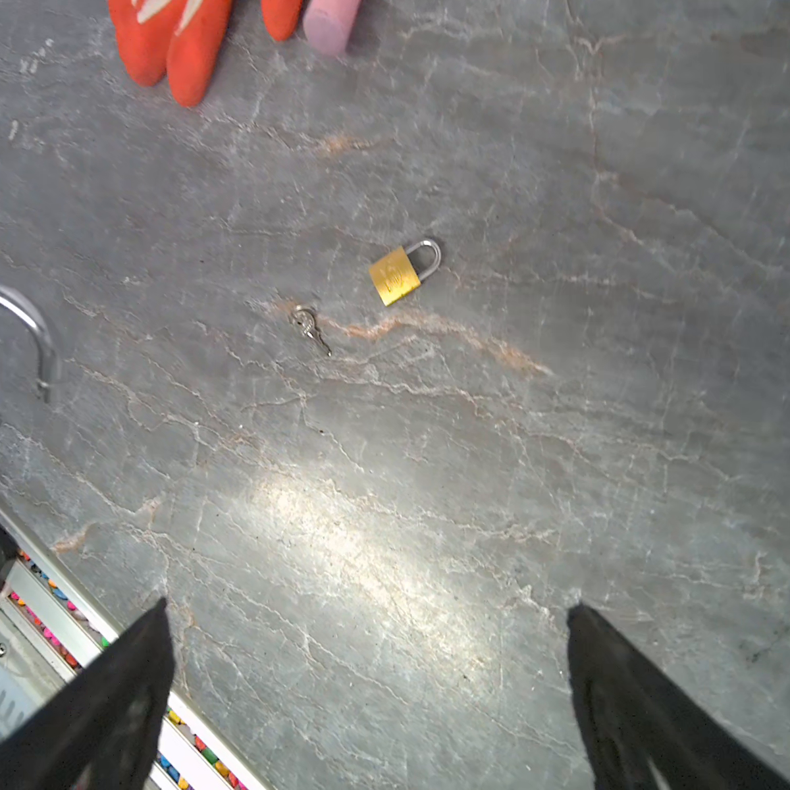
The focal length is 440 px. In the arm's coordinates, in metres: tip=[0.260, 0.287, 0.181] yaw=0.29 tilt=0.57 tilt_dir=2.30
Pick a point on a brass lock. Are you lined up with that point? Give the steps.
Brass lock: pixel (396, 274)
Where the gripper would land: (440, 484)
Offset right in the picture ≈ -0.022 m
Offset up in the picture ≈ 0.115 m
Picture right, in the arm's axes = (cos(yaw), sin(yaw)) = (cos(0.29), sin(0.29)) = (0.958, 0.286)
Picture up, in the arm's axes = (-sin(yaw), cos(yaw)) = (-0.286, 0.958)
Move = offset right × picture right + offset up × picture up = -0.022 × (0.958, 0.286) + 0.115 × (-0.286, 0.958) = (-0.054, 0.104) m
Target = tip + move = (0.260, 0.287) + (-0.054, 0.104) = (0.206, 0.391) m
Length of the move = √((-0.054)² + 0.104²) = 0.117 m
Lined up (within 0.02 m)? 0.117 ≥ 0.02, so no
